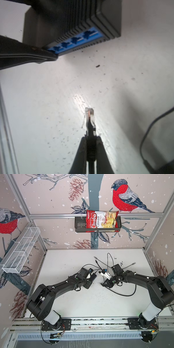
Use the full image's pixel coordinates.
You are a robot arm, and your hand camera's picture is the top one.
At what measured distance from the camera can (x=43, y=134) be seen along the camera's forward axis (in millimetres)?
198

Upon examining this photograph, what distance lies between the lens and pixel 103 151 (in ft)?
0.24

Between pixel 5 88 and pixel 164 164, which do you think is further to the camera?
pixel 5 88

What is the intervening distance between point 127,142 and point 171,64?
0.336ft

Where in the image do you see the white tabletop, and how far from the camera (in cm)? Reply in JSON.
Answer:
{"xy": [45, 93], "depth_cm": 20.8}

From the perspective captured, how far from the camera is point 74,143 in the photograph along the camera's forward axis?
160mm

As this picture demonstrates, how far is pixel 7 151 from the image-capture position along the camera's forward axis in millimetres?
253

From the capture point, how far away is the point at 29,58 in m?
0.12

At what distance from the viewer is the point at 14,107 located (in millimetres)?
259

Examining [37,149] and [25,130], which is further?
[25,130]

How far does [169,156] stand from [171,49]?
0.11 meters

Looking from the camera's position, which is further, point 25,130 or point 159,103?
point 25,130

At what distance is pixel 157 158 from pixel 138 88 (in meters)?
0.07

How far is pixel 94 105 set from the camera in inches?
5.92

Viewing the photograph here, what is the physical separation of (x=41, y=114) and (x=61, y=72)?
0.09 metres

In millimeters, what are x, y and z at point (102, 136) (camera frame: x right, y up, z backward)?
(23, -66, -139)

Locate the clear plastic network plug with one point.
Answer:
(89, 116)

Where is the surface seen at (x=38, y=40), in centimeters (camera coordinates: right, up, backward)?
(-5.4, 4.9, -11.1)

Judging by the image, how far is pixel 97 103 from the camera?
0.486 ft
